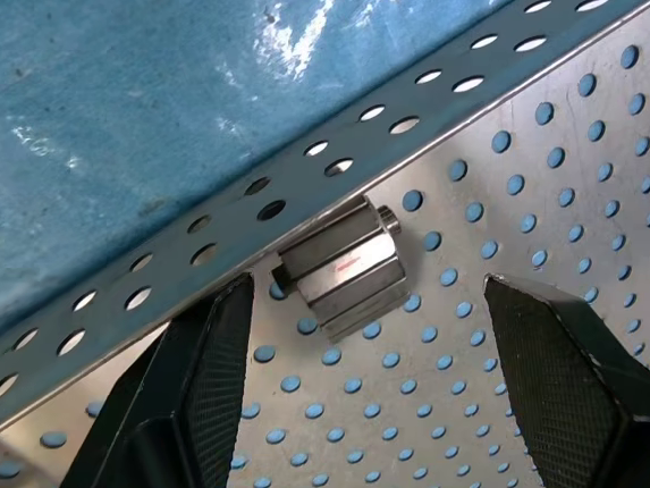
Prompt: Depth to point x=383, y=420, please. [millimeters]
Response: It's 162 millimeters away.

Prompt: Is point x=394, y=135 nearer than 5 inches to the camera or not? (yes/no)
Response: Yes

